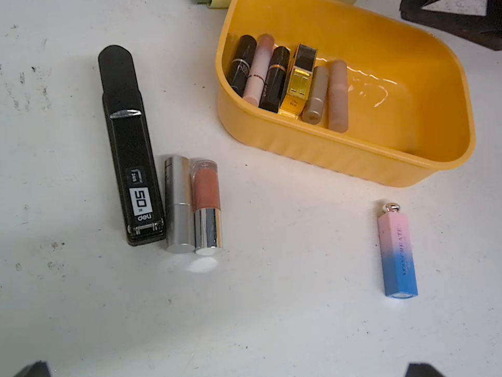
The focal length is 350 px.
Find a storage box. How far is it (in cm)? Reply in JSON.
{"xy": [409, 138], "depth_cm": 38.4}
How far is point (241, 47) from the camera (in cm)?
36.3
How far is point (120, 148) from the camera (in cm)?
26.6
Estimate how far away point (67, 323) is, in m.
0.25
